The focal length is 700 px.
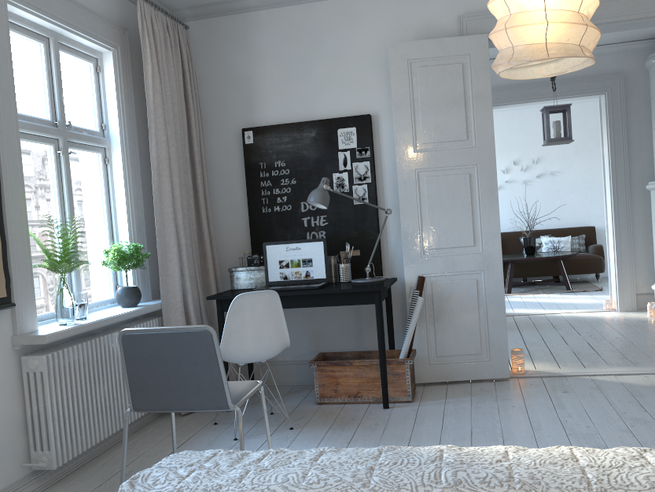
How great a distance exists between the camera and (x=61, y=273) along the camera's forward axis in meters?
3.50

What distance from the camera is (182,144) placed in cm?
474

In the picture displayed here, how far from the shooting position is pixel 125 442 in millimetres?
2893

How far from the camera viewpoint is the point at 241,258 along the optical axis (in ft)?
16.2

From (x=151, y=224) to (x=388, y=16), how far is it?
7.18 feet

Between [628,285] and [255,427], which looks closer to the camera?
[255,427]

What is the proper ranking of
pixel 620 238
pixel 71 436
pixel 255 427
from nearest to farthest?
pixel 71 436 < pixel 255 427 < pixel 620 238

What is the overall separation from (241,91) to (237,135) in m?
0.32

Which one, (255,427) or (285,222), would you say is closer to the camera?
(255,427)

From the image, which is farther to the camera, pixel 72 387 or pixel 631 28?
pixel 631 28

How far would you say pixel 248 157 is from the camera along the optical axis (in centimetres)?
510

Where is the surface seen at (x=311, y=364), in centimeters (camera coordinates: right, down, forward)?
(-10, 77, 449)

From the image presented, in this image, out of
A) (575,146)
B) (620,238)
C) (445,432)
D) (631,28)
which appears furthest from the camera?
(575,146)

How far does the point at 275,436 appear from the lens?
3877 mm

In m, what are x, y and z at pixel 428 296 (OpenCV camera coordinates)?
(0.69, 0.35, 4.80)

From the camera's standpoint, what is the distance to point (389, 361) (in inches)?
173

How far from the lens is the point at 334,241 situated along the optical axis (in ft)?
16.4

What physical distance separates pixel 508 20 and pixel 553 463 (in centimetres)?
135

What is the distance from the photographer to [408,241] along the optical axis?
15.7ft

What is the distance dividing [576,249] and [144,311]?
333 inches

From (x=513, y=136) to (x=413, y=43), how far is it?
724cm

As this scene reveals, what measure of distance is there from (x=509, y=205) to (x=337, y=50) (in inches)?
286

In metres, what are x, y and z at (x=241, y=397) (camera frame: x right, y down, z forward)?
(-0.37, 0.65, 2.98)
